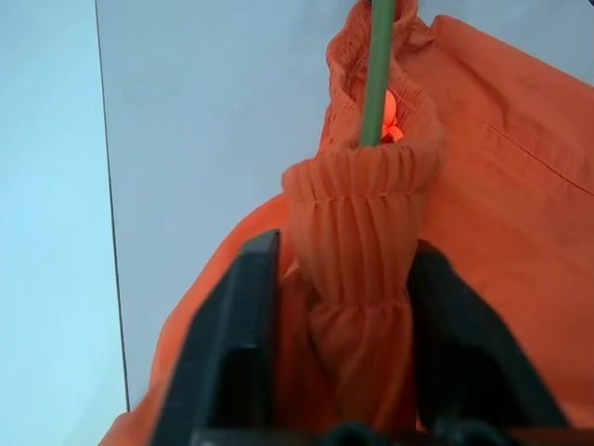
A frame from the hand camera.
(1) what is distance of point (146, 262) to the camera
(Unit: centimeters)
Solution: 28.1 cm
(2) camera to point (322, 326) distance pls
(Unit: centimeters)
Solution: 7.1 cm
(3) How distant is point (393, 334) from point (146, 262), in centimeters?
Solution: 25.2 cm
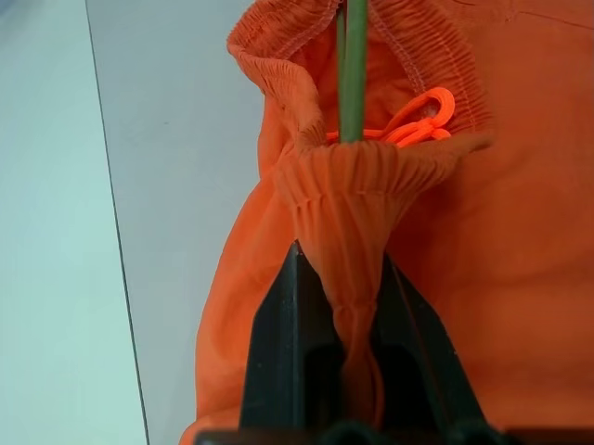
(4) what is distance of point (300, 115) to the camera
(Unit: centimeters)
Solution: 9.2 cm
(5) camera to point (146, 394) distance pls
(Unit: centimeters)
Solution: 26.2 cm
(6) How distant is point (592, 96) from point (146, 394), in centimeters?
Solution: 31.2 cm
